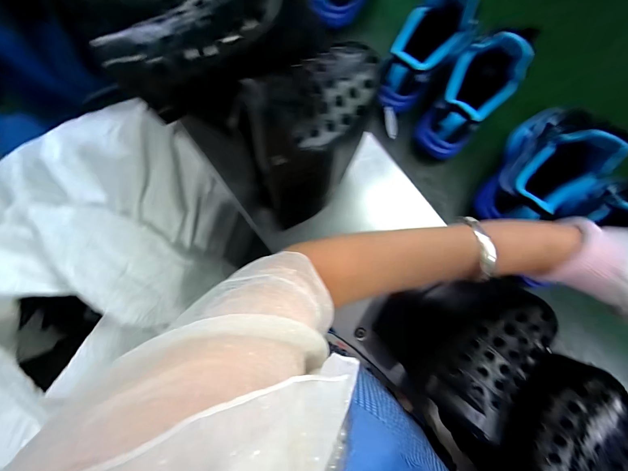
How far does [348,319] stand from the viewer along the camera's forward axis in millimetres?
427

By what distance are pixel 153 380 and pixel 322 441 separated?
0.083 m

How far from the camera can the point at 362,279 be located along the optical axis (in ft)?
0.828

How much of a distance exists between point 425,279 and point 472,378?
0.355 feet

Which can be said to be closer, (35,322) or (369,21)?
(369,21)

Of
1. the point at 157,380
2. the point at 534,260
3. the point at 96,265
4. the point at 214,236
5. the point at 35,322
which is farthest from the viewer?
the point at 35,322

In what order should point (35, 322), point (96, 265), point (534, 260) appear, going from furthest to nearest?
point (35, 322)
point (96, 265)
point (534, 260)

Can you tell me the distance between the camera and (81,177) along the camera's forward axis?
50.7 cm

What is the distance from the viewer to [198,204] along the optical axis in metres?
0.529

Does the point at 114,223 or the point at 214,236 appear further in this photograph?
the point at 214,236

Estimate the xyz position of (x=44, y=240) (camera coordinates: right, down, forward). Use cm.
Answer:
(-41.9, 0.9, 44.6)

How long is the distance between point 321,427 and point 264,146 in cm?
19.9

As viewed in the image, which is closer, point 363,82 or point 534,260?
point 534,260

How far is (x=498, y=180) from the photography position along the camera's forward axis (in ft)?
1.422

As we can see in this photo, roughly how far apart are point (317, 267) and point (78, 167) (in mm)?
507

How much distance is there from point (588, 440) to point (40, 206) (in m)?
0.792

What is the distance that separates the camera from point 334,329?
421 millimetres

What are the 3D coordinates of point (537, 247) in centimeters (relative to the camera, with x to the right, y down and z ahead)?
(16.7, 0.9, 21.4)

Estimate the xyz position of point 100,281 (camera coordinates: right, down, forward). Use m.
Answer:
(-0.329, 0.071, 0.442)

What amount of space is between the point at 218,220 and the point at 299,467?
506 millimetres

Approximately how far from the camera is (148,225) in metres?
0.470

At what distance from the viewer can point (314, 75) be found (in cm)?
24.0

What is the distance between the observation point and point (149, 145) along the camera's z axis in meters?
0.480
